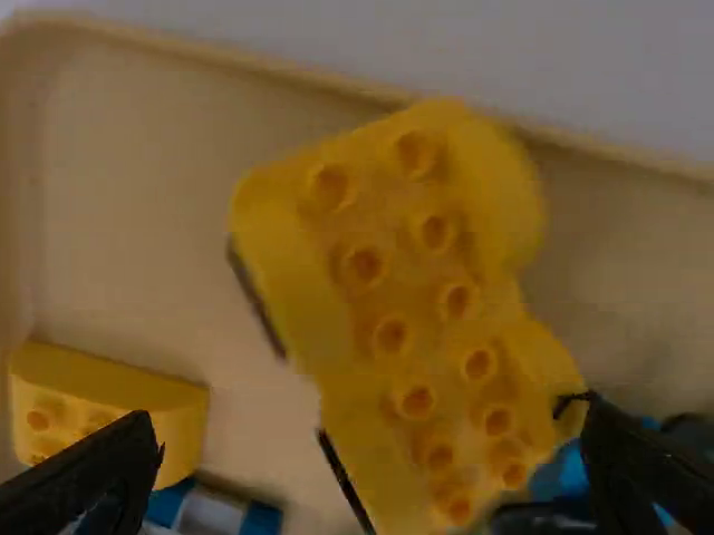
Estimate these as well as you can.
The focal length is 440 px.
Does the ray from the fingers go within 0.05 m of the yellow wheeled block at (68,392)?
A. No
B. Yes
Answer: A. No
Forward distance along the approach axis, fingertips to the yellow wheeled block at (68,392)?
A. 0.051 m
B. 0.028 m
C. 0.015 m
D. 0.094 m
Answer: B. 0.028 m
